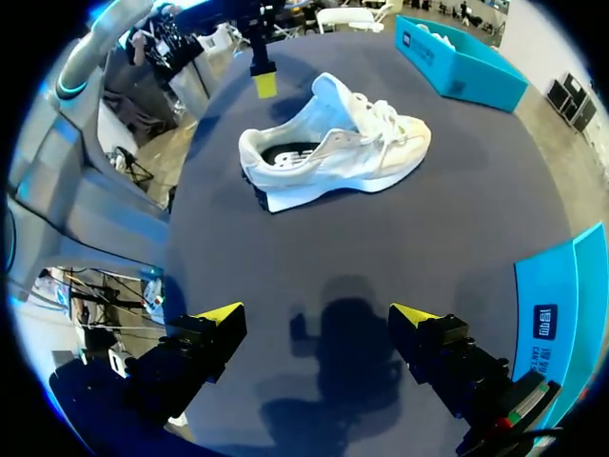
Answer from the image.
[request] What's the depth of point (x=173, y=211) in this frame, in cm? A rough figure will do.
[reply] 34 centimeters from the camera.
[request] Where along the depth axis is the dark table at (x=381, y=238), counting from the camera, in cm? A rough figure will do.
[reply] It's 27 centimeters away.
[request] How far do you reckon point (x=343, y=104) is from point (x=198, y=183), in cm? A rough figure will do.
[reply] About 33 centimeters.
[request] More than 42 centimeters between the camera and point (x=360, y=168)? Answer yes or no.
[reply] No.
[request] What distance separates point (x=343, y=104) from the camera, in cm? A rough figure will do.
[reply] That's 17 centimeters.
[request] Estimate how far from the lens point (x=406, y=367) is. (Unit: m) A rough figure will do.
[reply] About 0.21 meters.
